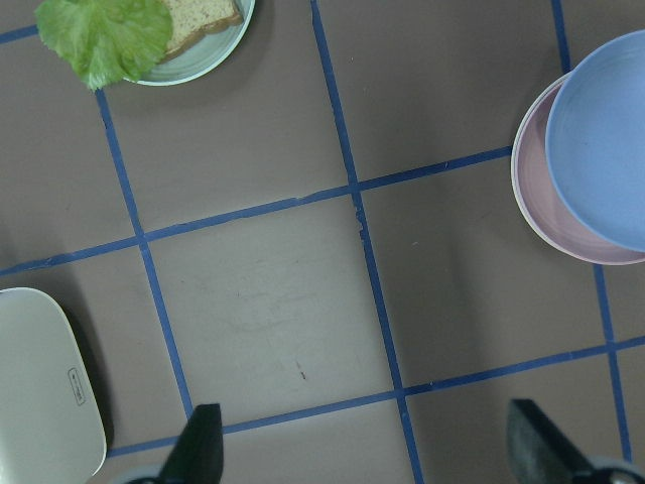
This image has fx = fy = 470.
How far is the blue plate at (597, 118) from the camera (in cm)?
44.7
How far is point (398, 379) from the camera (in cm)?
53.1
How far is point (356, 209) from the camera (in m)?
0.51
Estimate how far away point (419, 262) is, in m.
0.51
